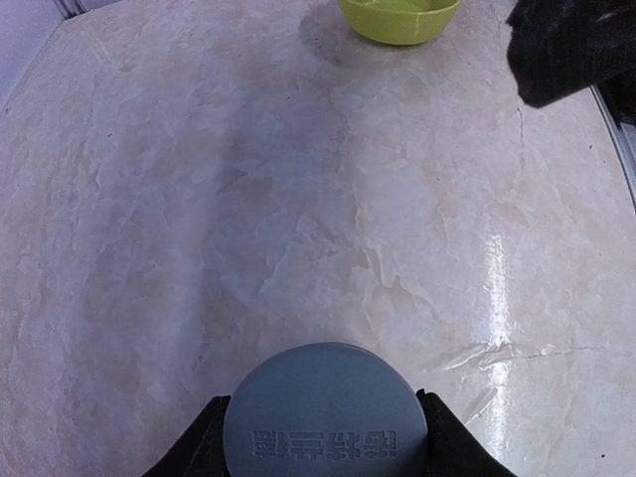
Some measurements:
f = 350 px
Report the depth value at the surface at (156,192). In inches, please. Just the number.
9.2
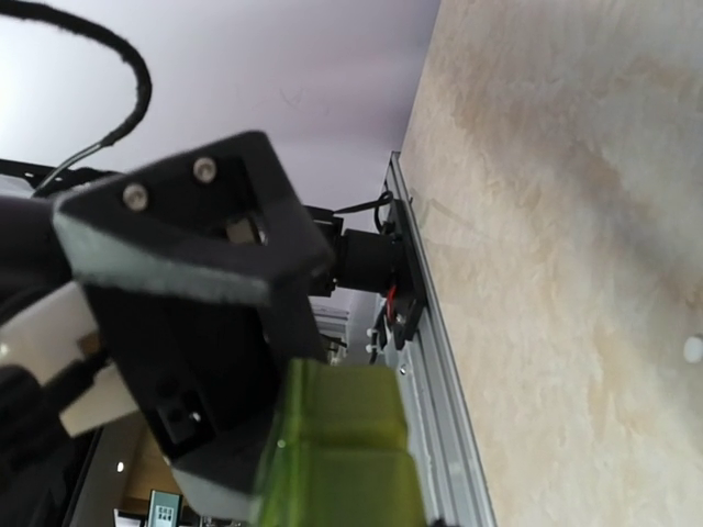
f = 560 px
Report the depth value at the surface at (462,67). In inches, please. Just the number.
19.1
